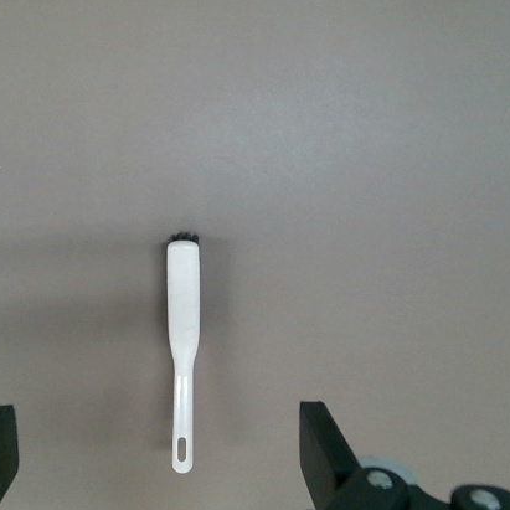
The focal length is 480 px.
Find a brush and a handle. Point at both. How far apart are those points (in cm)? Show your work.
Brush: pixel (183, 247), depth ≈ 57.8 cm
Handle: pixel (183, 382), depth ≈ 59.7 cm
Difference in the image plane ≈ 16.9 cm
Depth difference = 59.7 - 57.8 = 1.9 cm
Distance = sqrt(difference in the image plane^2 + depth difference^2) = sqrt(16.9^2 + 1.9^2) = 17.0 cm
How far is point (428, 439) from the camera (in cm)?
64.2
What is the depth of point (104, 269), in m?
0.63
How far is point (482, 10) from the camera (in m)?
0.57
